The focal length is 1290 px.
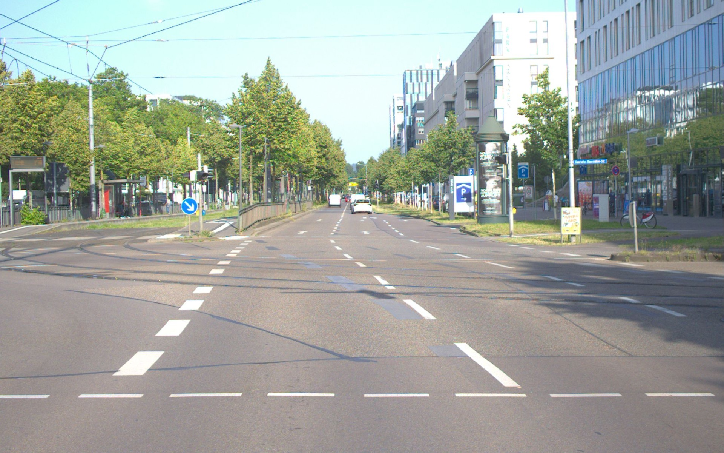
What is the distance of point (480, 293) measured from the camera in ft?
63.4

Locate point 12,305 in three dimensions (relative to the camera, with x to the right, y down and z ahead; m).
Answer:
(-4.76, 1.14, 17.71)

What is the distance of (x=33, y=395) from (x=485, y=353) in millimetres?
4325

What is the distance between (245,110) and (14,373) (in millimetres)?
55471

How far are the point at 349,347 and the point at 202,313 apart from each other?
12.9 feet

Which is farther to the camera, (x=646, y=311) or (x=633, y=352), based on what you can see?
(x=646, y=311)

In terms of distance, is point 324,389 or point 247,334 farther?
point 247,334

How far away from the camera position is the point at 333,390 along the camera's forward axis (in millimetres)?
9916

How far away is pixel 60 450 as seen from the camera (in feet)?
25.3

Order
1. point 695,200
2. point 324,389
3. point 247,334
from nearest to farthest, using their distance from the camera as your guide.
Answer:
1. point 324,389
2. point 247,334
3. point 695,200

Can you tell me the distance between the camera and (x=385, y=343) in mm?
12967

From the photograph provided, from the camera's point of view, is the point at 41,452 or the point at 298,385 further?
the point at 298,385

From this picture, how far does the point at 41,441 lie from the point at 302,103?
69.2 meters

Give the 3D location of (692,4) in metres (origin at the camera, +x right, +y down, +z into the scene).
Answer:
(19.54, -12.65, 75.84)

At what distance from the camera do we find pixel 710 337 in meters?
13.4

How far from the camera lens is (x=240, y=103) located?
67.2 metres

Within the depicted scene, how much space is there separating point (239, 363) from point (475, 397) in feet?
8.90

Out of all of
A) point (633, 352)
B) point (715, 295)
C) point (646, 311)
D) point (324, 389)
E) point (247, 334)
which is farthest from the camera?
point (715, 295)

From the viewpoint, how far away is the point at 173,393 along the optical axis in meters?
9.83

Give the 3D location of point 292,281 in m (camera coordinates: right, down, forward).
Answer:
(-1.15, 1.01, 22.21)

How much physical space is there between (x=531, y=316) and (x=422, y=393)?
586cm

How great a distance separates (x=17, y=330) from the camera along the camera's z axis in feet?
47.2

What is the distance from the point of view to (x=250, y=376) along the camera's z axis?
10.6 metres
